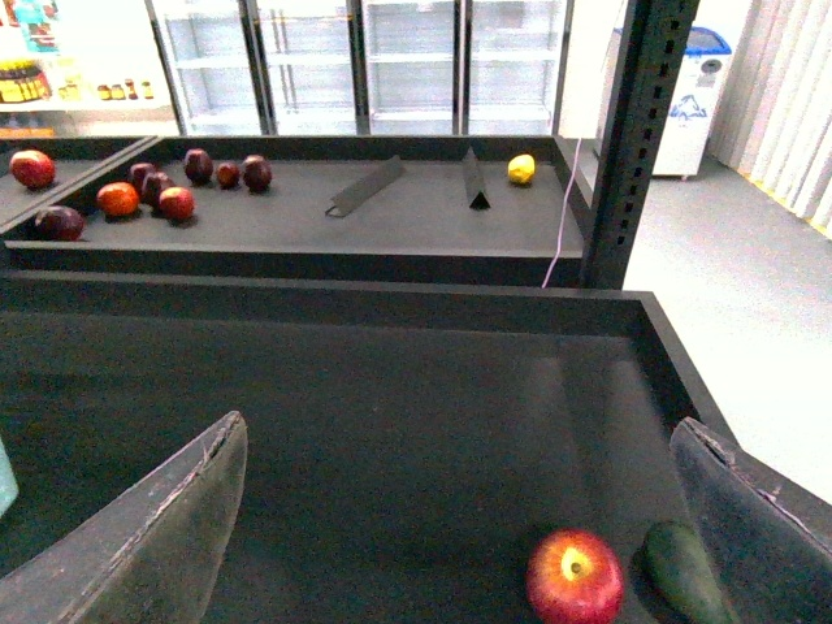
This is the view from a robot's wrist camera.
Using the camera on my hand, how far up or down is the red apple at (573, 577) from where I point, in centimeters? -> 32.3 centimetres down
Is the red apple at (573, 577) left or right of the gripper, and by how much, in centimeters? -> 12.0 centimetres right
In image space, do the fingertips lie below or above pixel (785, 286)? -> below
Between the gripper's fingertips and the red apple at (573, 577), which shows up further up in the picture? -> the gripper's fingertips
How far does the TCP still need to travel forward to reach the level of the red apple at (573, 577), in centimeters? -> 18.1 centimetres
